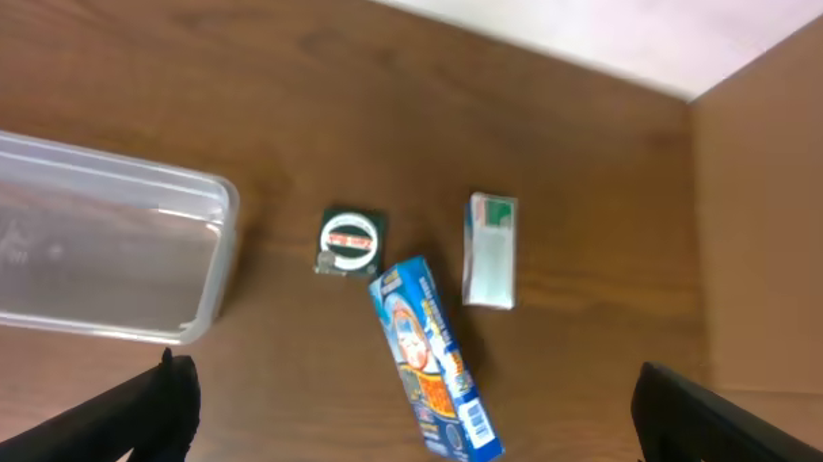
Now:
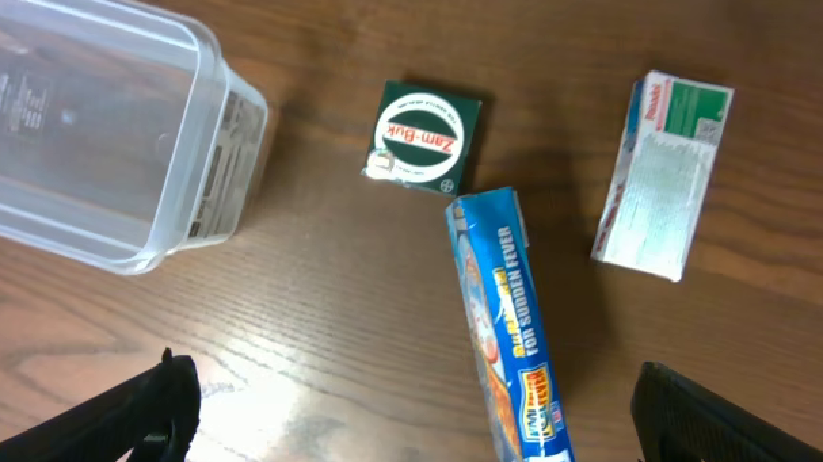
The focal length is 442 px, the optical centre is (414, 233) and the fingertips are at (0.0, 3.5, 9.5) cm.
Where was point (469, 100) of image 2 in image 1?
[376, 216]
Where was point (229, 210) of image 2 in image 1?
[216, 305]
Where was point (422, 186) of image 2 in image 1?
[354, 272]
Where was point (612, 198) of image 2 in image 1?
[467, 265]
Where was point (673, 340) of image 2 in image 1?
[515, 347]
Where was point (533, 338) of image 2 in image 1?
[448, 334]
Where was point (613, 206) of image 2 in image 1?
[469, 270]
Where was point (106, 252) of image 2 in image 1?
[166, 329]
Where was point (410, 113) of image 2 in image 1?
[341, 227]
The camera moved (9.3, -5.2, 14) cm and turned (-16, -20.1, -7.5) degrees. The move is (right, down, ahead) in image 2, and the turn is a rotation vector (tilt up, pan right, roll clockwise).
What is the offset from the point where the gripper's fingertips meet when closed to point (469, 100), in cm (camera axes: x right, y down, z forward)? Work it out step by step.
Match in image 1: (376, 216)
Lens distortion: small
Corrected for the turn = (376, 216) rotated by (16, 20.1, 7.5) degrees = (548, 89)
Shift in x = 548 - 469 = 79 px
Pixels from centre = 548 - 414 = 134 px
Depth = (focal length · move right - pixels from centre · move ahead) / shift = (442 · 9.3 - 134 · 14) / 79 = (4110.6 - 1876) / 79 = 2234.6 / 79 = 28.3 cm
Right of the camera = (x - centre x) · depth / focal length = (469 - 414) · 28.3 / 442 = 3.5 cm
Down from the camera = (y - centre y) · depth / focal length = (100 - 233) · 28.3 / 442 = -8.5 cm
Offset = (right, down, depth) - fingertips = (3.5, -8.5, 28.3) - (0.0, 3.5, 9.5) = (3.5, -12.0, 18.8) cm
Between the fingers? no
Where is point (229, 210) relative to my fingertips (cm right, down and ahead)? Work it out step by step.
Match in image 1: (216, 305)
Lens distortion: small
Corrected for the turn = (216, 305) rotated by (16, 20.1, 7.5) degrees = (384, 164)
Shift in x = 384 - 229 = 155 px
Pixels from centre = 384 - 414 = -30 px
Depth = (focal length · move right - pixels from centre · move ahead) / shift = (442 · 9.3 - (-30) · 14) / 155 = (4110.6 - (-420)) / 155 = 4530.6 / 155 = 29.2 cm
Right of the camera = (x - centre x) · depth / focal length = (229 - 414) · 29.2 / 442 = -12.2 cm
Down from the camera = (y - centre y) · depth / focal length = (210 - 233) · 29.2 / 442 = -1.5 cm
Offset = (right, down, depth) - fingertips = (-12.2, -1.5, 29.2) - (0.0, 3.5, 9.5) = (-12.2, -5.0, 19.7) cm
Between the fingers? no
